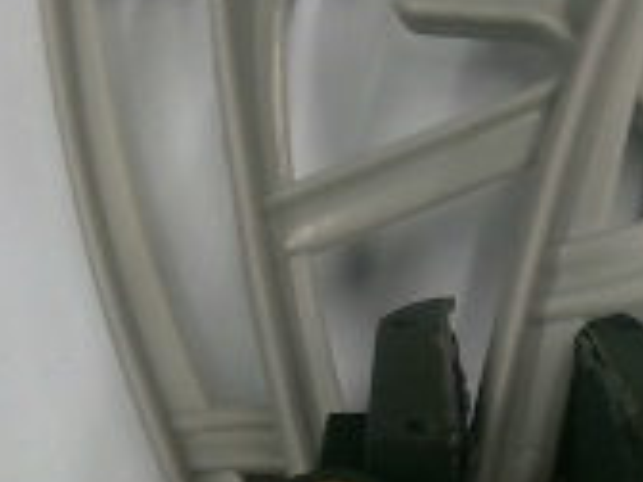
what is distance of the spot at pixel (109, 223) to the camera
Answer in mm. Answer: It's about 149 millimeters away.
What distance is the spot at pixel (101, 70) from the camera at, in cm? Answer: The camera is 15.7 centimeters from the spot at pixel (101, 70).
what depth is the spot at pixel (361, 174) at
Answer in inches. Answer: Looks like 4.0 inches.
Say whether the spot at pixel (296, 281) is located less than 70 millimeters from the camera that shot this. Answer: No
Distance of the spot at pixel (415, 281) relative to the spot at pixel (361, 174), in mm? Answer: About 31 millimeters.
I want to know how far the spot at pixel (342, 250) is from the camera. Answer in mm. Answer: It's roughly 134 millimeters from the lens.
